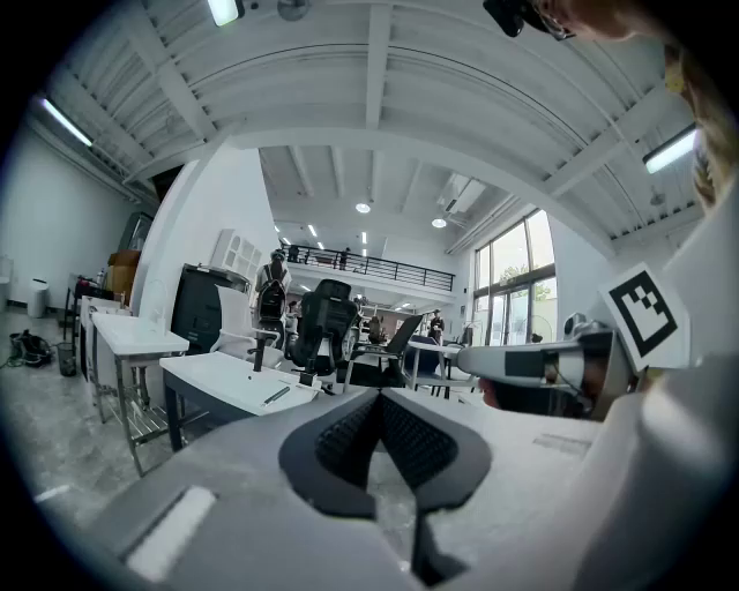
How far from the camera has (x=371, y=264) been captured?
21.117 feet

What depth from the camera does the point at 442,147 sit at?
3.646 ft

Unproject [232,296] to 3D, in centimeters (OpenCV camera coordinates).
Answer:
(-116.1, -3.3, 120.3)

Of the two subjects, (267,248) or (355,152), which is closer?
(267,248)

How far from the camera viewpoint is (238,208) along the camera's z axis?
7.826ft

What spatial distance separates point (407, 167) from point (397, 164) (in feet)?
0.948

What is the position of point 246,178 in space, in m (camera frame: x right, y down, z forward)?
(-2.272, -2.177, 2.319)

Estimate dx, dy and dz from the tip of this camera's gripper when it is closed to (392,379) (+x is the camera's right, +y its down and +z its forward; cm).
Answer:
(12.3, 52.6, 109.7)

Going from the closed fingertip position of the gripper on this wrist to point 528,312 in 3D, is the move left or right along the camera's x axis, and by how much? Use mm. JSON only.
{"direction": "right", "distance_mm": 3559}

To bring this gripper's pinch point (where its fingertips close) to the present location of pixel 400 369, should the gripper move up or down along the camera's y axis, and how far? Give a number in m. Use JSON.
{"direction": "down", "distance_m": 0.455}

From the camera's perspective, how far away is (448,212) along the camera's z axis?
17.038ft

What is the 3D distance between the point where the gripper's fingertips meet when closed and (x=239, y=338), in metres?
1.280

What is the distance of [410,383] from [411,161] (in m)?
5.409

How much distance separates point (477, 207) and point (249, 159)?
6155 mm

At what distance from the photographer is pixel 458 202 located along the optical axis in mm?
4608

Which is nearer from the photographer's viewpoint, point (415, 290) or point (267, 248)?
point (267, 248)

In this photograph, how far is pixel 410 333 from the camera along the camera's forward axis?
4.068 ft

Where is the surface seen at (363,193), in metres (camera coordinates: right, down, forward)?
(-0.397, -3.898, 5.757)

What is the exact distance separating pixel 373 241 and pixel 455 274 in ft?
11.440

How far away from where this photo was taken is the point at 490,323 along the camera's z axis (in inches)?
181.04

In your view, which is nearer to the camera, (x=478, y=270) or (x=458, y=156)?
(x=458, y=156)

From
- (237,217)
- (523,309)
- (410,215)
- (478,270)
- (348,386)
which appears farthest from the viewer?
(410,215)

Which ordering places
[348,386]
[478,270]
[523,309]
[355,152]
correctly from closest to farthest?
1. [348,386]
2. [523,309]
3. [355,152]
4. [478,270]

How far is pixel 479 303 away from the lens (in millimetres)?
5231

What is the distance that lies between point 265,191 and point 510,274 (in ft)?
20.815

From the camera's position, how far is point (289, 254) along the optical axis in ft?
21.405

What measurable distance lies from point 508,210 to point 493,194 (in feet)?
2.378
